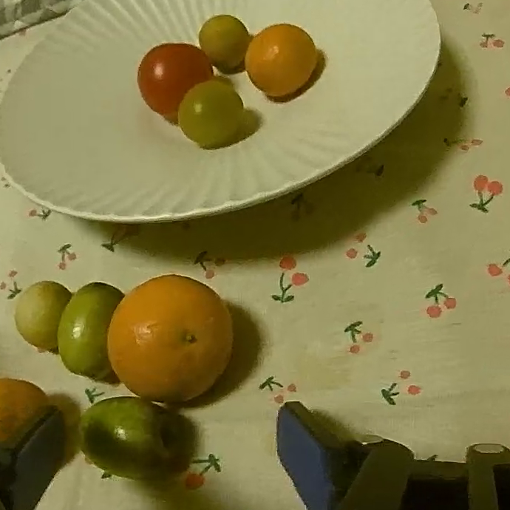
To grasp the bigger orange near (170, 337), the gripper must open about four centimetres.
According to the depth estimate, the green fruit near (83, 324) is nineteen centimetres from the camera.
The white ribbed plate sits twenty-five centimetres from the camera.
